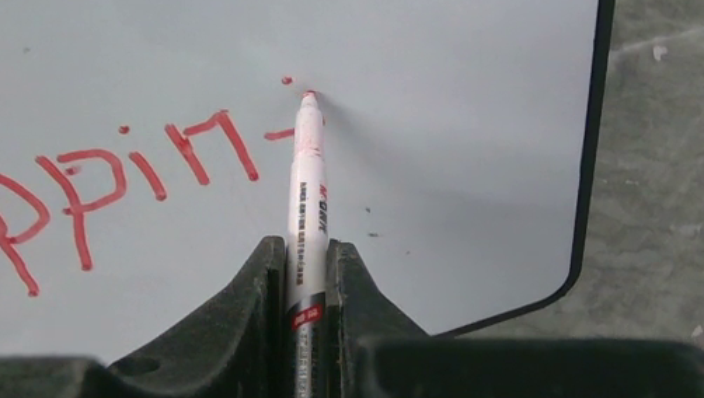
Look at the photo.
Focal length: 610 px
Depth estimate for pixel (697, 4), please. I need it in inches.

It's roughly 14.2 in from the lens.

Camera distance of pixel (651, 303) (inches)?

Its depth is about 12.8 in.

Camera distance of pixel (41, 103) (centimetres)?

It's about 17.0 cm away.

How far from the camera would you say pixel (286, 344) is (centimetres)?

Around 12.1 cm.

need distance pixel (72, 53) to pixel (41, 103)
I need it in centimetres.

1.9 cm

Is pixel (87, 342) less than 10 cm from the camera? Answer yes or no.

no

